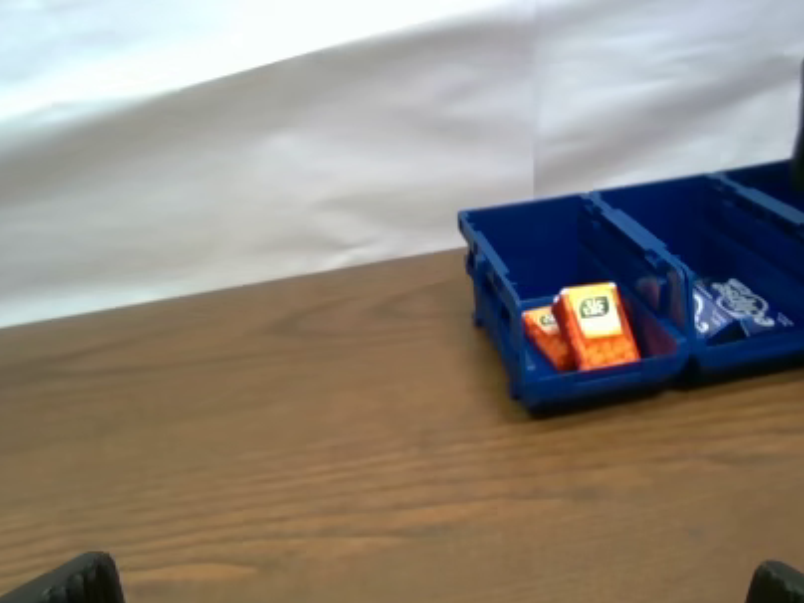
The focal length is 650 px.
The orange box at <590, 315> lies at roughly 15.5 in from the camera.
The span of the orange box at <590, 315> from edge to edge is 1.5 in.
